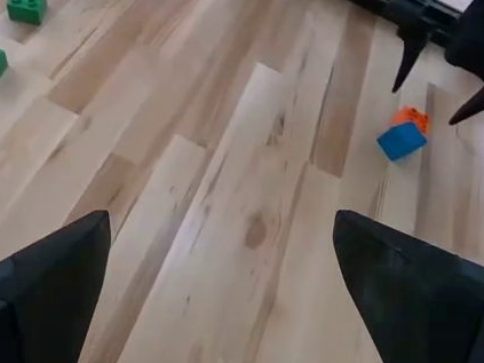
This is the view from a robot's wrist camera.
How much reach is still needed along the approach axis to get level with the orange block at (407, 115) in cm?

32.8

Sideways move to line up with the blue block at (399, 142), please. I need it in cm. Positive means right.

21.9

Along the gripper's pointing direction, would the blue block at (399, 142) lie beyond a 10 cm advance?

Yes.

Find the left/right offset of the orange block at (407, 115) relative to the tips of the gripper. I need it in cm. Count right as positive.

24.0

